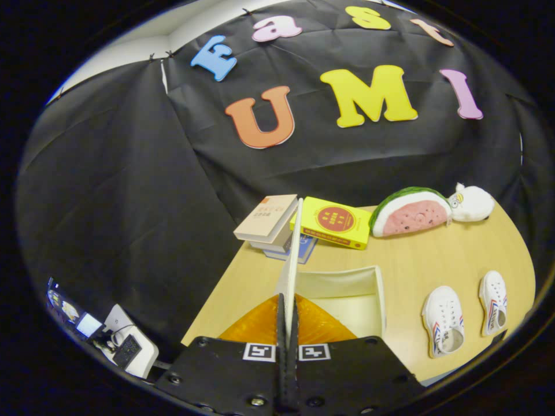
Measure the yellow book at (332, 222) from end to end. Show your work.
Actual span: about 23.5 cm
Opposite edges: (302, 215), (368, 231)
Apparent span = sqrt((368 - 302)^2 + (231 - 215)^2) = 68 px
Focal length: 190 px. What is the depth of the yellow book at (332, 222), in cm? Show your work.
Distance from the camera = focal length * actual span / apparent span = 190 * 23.5 / 68 = 65.7 cm
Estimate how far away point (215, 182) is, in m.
0.964
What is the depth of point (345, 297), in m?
0.403
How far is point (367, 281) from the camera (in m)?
0.348
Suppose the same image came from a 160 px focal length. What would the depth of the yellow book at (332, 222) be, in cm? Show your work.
Distance from the camera = focal length * actual span / apparent span = 160 * 23.5 / 68 = 55.3 cm
